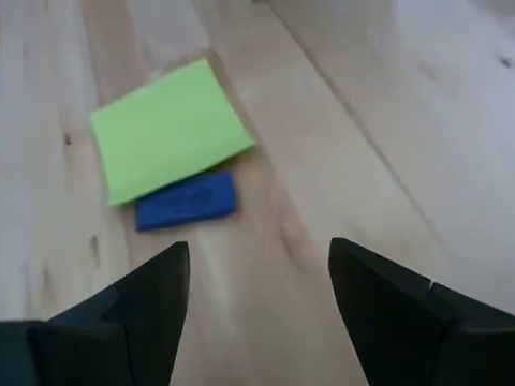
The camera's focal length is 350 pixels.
The fingertips would draw level with the blue eraser after a forward move of 5.2 cm.
To line up with the blue eraser, the gripper must shift left.
